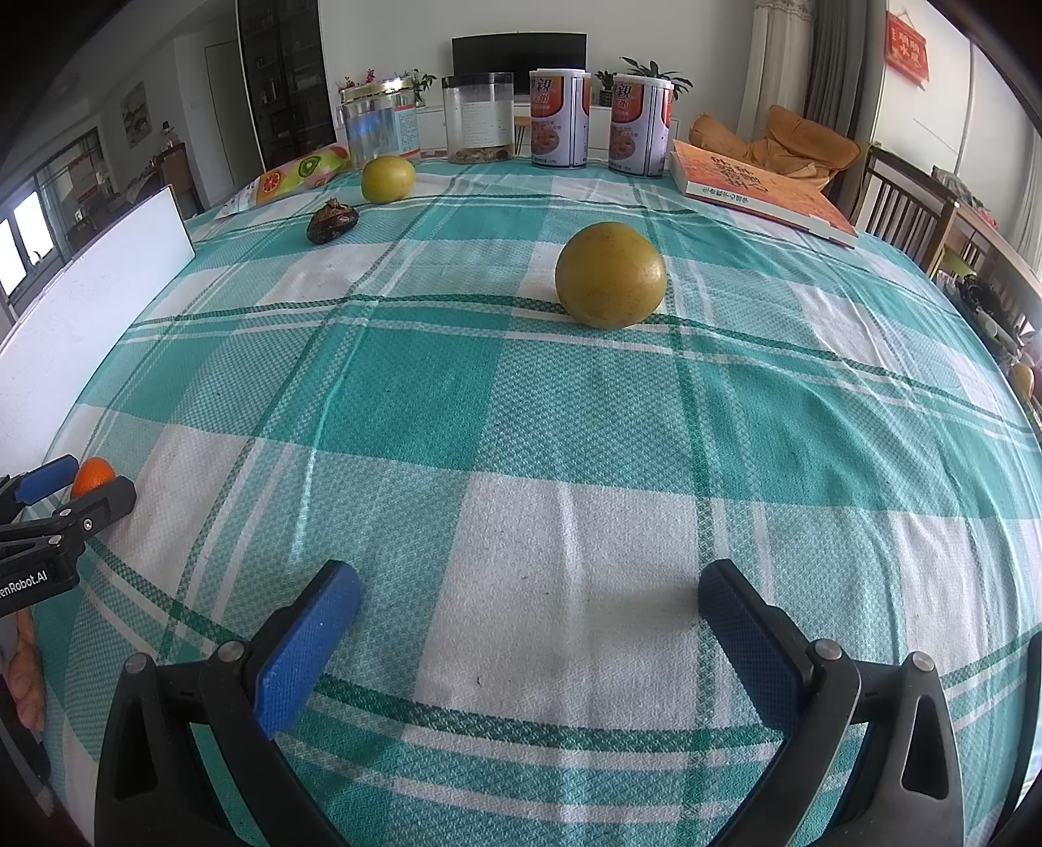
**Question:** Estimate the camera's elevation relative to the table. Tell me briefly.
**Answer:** The camera is at 11.0 centimetres.

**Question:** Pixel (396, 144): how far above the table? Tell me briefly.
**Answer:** It's 3.5 centimetres up.

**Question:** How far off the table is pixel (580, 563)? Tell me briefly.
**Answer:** Its height is 0.0 centimetres.

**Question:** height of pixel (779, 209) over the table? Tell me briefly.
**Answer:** Its height is 1.7 centimetres.

